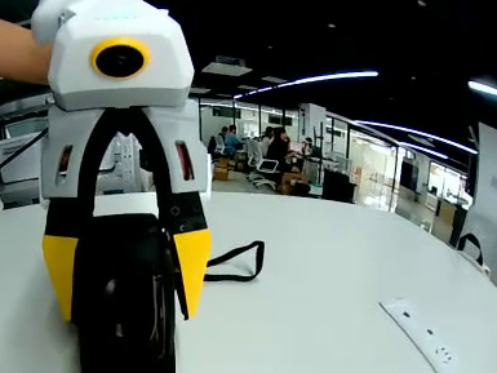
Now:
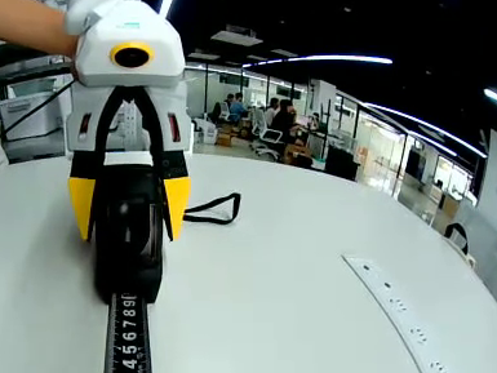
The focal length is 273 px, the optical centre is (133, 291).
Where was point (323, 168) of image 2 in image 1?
[321, 193]
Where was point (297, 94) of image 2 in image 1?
[289, 121]
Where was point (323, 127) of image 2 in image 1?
[317, 151]
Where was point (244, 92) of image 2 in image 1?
[237, 124]
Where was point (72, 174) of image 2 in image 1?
[48, 231]
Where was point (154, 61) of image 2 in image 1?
[151, 66]
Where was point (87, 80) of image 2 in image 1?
[65, 102]
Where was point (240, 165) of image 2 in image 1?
[249, 202]
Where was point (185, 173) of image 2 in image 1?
[203, 224]
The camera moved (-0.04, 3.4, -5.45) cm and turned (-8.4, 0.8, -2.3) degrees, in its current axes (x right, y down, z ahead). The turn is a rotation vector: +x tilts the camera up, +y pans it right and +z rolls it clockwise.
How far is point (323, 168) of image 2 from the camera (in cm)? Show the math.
Same point in image 1: (321, 193)
Lens distortion: too large to triangulate
Estimated depth ~ 330.4 cm
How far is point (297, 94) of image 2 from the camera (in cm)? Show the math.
Same point in image 1: (289, 121)
Lens distortion: too large to triangulate
Estimated depth ~ 382.7 cm
